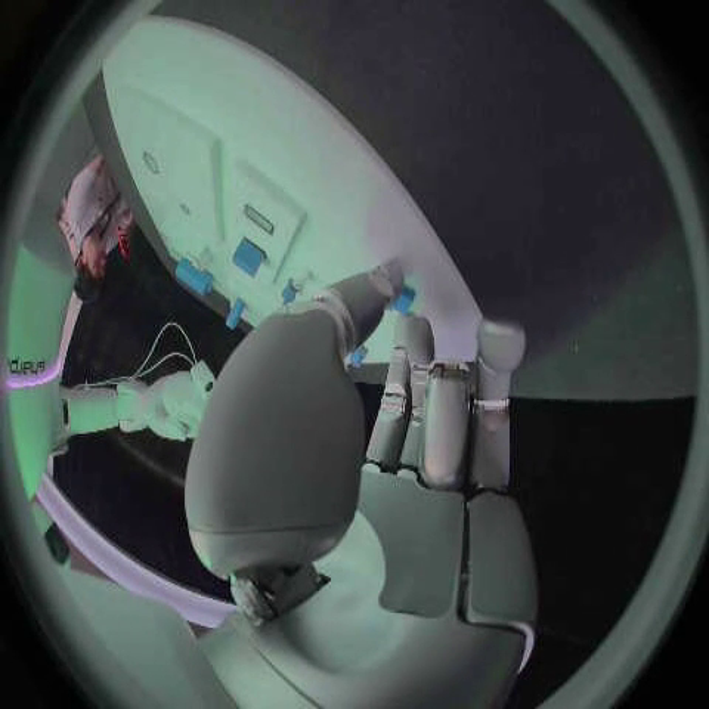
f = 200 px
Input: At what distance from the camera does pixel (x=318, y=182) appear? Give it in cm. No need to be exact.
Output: about 9cm
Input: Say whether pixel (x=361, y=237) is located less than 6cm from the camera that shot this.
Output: nope
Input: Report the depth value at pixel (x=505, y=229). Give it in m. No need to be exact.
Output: about 0.08m
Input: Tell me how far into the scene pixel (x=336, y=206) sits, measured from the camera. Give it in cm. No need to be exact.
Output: about 10cm
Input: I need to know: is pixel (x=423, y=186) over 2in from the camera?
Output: yep
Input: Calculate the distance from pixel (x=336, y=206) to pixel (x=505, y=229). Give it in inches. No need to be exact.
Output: about 4in
